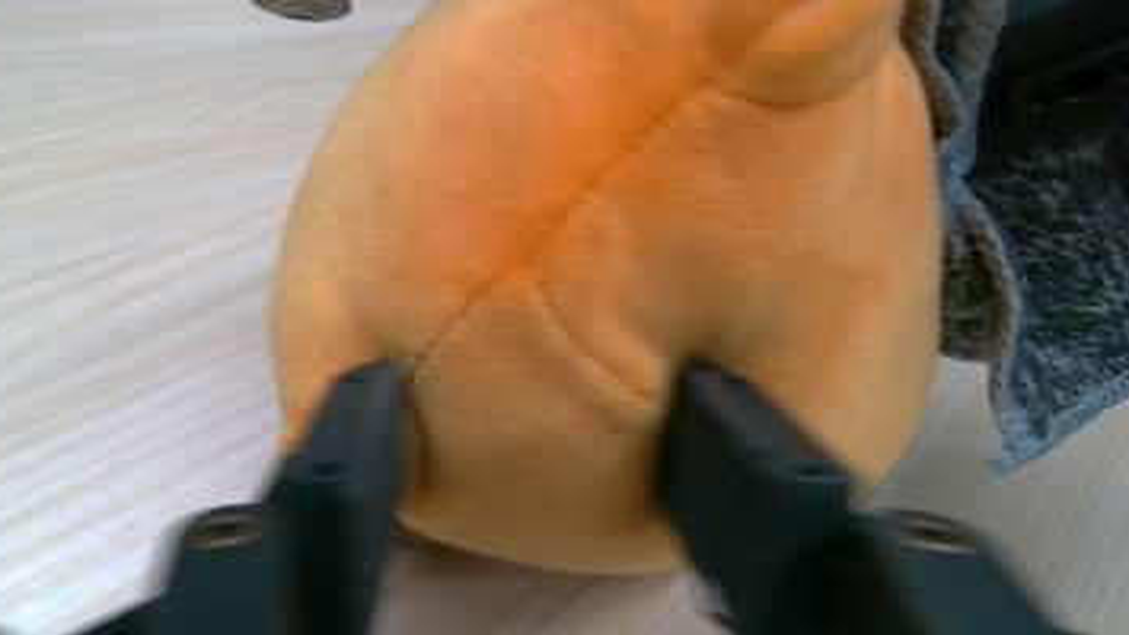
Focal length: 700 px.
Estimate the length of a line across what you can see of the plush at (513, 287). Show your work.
True size ≈ 10.6 cm
Edges: (275, 287), (939, 287)
Size in pixels = 939 - 275 = 664 px
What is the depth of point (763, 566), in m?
0.07
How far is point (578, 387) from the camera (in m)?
0.09
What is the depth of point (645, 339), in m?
0.09
